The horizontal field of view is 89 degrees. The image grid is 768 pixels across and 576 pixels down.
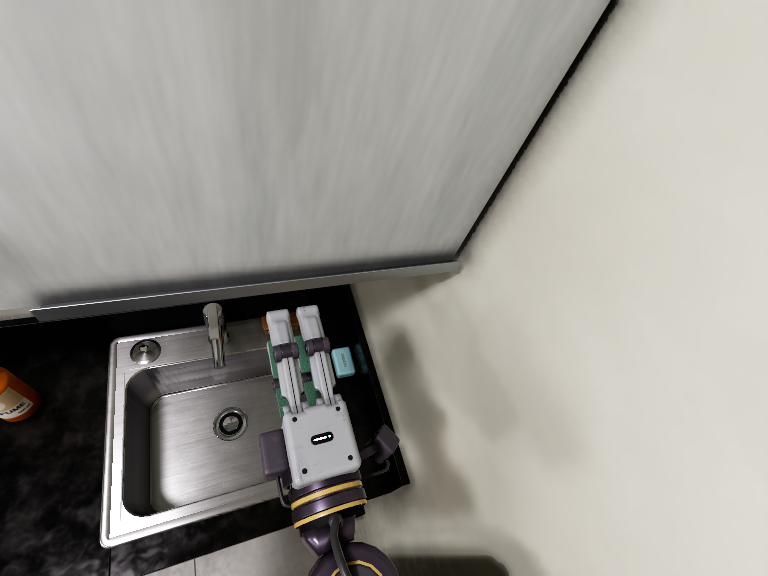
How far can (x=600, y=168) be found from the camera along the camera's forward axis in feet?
1.117

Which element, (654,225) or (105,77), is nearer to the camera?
(105,77)

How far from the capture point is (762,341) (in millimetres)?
249

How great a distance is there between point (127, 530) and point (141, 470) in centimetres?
17.0

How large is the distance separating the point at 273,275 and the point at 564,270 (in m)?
0.320

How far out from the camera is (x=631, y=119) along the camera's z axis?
12.21 inches

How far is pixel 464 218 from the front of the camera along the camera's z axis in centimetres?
48.1

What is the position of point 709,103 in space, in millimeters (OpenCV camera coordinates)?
(217, -123, 260)

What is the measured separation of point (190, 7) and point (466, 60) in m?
0.194

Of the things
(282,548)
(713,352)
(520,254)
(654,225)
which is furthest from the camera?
(282,548)

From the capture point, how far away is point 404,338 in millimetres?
793

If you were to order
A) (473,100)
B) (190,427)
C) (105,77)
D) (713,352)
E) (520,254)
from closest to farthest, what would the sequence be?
(105,77) < (713,352) < (473,100) < (520,254) < (190,427)

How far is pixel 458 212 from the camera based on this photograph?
1.531ft

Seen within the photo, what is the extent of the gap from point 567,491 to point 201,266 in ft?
1.514

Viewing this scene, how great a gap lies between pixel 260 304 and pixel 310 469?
80.2cm

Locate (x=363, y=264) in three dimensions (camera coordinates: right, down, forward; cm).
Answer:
(-2.6, -3.0, 49.9)

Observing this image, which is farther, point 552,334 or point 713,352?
point 552,334

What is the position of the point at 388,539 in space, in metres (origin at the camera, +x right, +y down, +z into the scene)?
(0.012, 0.689, 1.068)

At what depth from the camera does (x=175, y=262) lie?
39.4cm

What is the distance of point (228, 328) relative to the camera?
41.74 inches

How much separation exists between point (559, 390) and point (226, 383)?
3.217ft

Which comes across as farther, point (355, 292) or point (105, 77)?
point (355, 292)

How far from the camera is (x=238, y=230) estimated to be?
38.3cm
